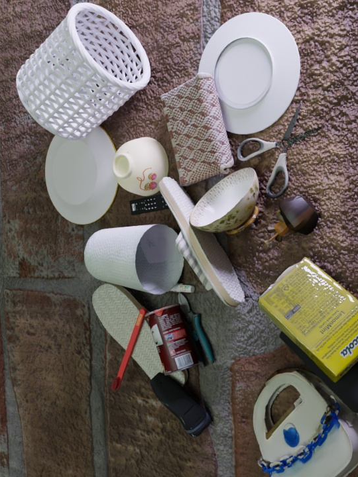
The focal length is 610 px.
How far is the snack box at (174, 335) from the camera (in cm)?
115.4
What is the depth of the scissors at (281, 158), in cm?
104.2
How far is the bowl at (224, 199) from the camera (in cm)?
105.7
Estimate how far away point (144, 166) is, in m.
1.159
